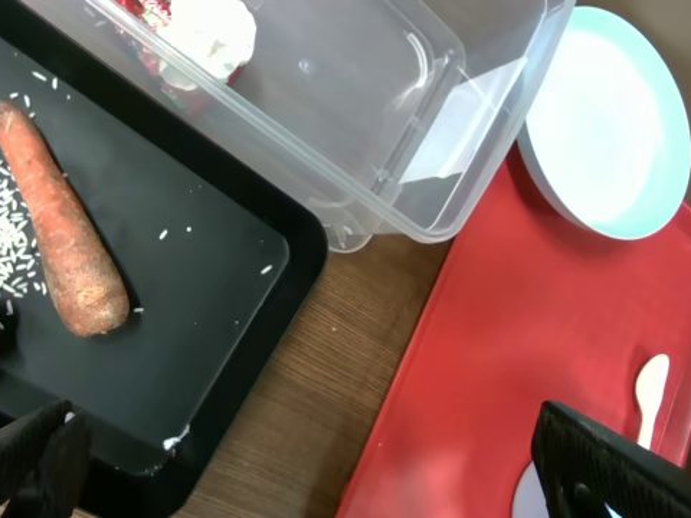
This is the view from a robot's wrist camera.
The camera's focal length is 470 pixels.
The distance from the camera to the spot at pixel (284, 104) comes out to 29.9 cm.
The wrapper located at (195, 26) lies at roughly 23.1 cm from the camera.
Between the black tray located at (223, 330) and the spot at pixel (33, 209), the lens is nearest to the spot at pixel (33, 209).
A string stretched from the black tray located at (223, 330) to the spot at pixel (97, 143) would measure 13.0 cm.
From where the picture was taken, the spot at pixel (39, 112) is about 24.2 cm away.
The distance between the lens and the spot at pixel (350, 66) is 32.0 cm.
